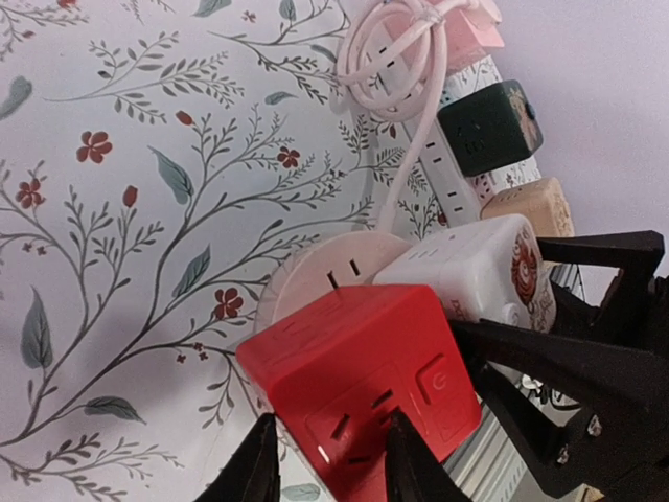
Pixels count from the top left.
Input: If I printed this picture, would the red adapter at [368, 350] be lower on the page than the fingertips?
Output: no
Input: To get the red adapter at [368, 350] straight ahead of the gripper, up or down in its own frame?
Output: up
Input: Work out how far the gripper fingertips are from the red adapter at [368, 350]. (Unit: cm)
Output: 2.6 centimetres
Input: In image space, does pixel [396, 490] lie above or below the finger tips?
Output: below
